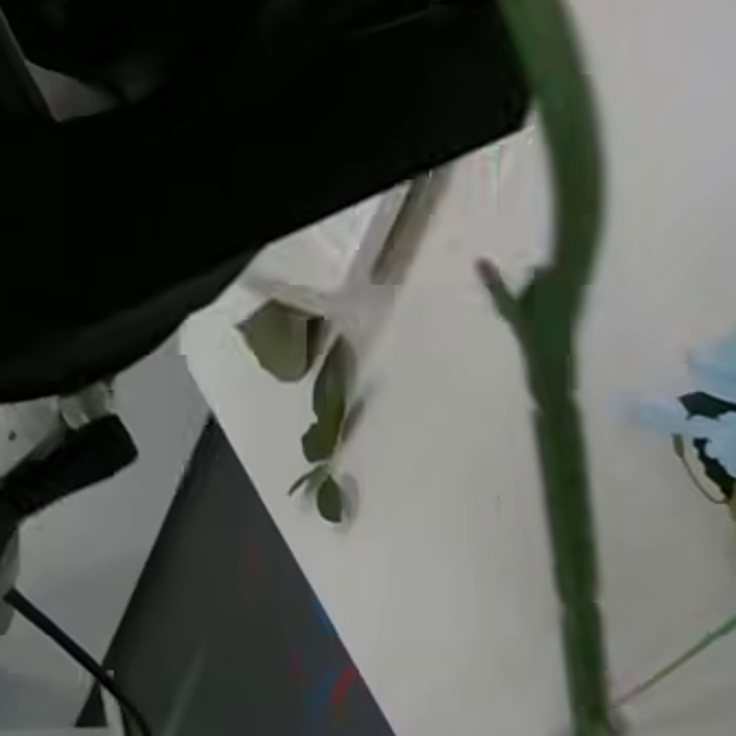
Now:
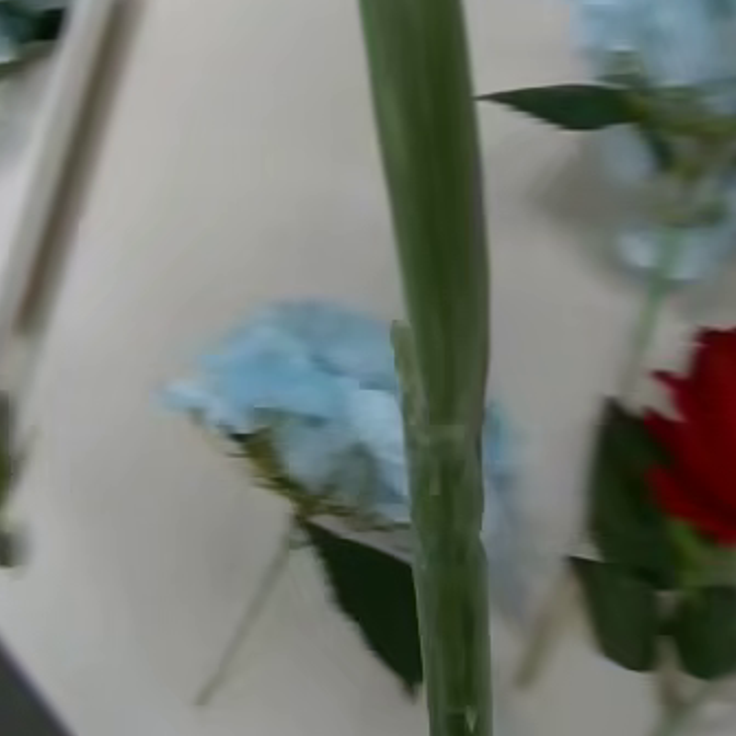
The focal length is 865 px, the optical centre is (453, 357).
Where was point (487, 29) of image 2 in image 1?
out of view
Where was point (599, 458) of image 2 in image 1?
out of view
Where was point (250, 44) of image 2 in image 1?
out of view
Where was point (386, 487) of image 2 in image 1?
out of view
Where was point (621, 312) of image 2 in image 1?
out of view
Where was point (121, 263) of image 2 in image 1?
[504, 223]
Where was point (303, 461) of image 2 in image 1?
out of view
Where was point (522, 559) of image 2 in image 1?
out of view
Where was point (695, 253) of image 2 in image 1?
out of view
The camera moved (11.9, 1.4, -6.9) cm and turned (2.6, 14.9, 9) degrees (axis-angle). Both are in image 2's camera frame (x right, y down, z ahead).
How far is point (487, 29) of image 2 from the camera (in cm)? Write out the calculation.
Same point in image 1: out of view, so can't triangulate
Estimated depth ~ 43.7 cm
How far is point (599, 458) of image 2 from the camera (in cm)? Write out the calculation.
Same point in image 1: out of view, so can't triangulate
Estimated depth ~ 30.1 cm
